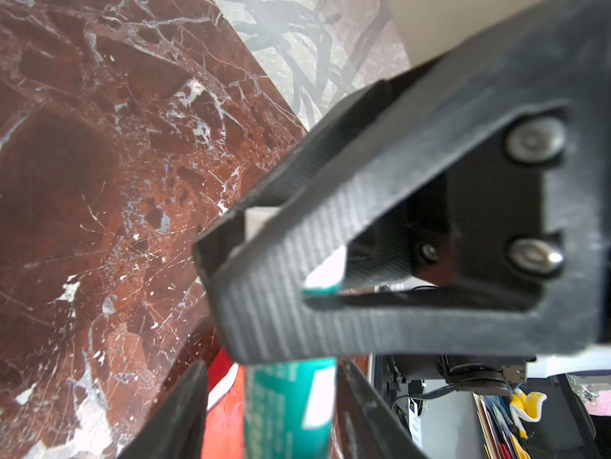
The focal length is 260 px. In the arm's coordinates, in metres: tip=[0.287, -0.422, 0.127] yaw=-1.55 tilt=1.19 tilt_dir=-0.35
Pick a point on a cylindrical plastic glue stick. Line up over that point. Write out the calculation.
Cylindrical plastic glue stick: pixel (288, 437)
Going straight down, the gripper lands at: (155, 388)
Gap right in the picture ≈ -0.020 m, after correcting for the viewing angle (in raw pixels, the point is right of the landing spot)
Gap up in the picture ≈ -0.015 m
Picture right, in the arm's axes = (cos(yaw), sin(yaw)) = (cos(-1.55), sin(-1.55)) = (0.021, -1.000)
Picture up, in the arm's axes = (-sin(yaw), cos(yaw)) = (1.000, 0.021)
Move = gap right * picture right + gap up * picture up = -0.020 * (0.021, -1.000) + (-0.015) * (1.000, 0.021) = (-0.015, 0.020) m
Goal = tip + move = (0.287, -0.422) + (-0.015, 0.020) = (0.272, -0.402) m
Distance to move = sqrt((-0.015)^2 + 0.020^2) = 0.025 m
Lined up before the move (within 0.02 m)? 0.025 >= 0.02, so no
